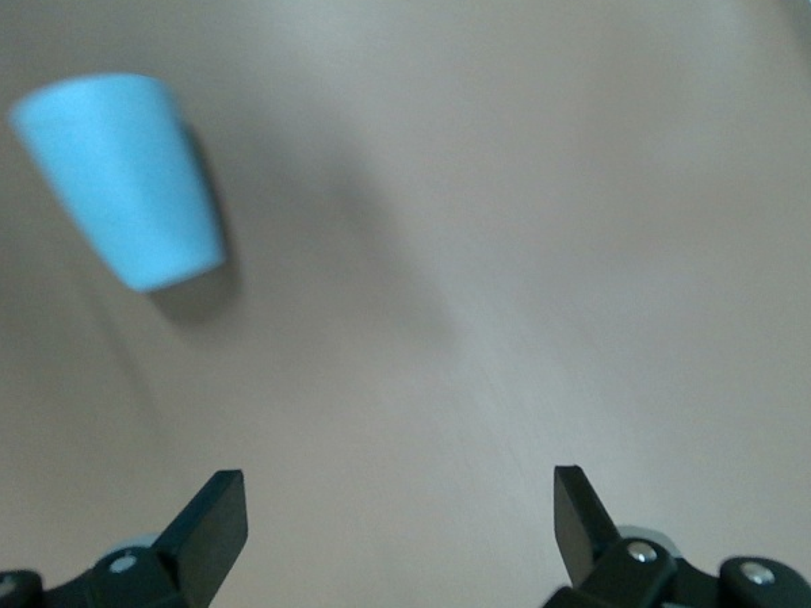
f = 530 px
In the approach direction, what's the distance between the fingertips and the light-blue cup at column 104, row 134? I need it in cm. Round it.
12 centimeters.
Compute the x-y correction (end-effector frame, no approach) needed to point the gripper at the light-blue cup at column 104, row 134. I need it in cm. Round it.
Left: 16 centimeters, up: 12 centimeters.
